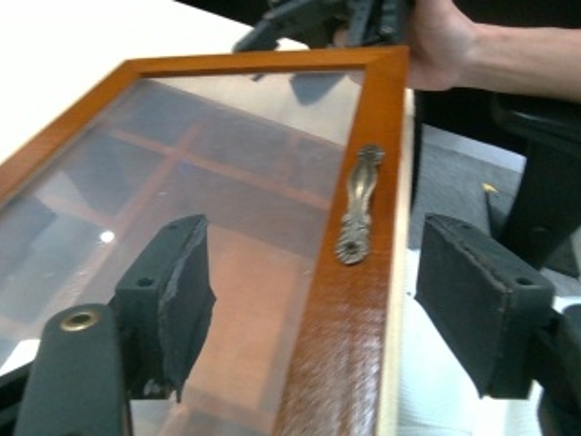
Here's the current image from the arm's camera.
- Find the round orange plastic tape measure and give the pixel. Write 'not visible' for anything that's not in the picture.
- not visible
- Given 60 centimeters, is the point at (578, 251) nearer the camera than that? (Y/N)
- N.
- Depth estimate for the brass handle, please. Write 'not visible' for anything that's not in the picture.
- Approx. 15.4 centimeters.
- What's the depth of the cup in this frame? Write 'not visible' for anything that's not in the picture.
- not visible
- Along the viewing direction, how far away is the point at (273, 146)?
- Approx. 20.7 centimeters.
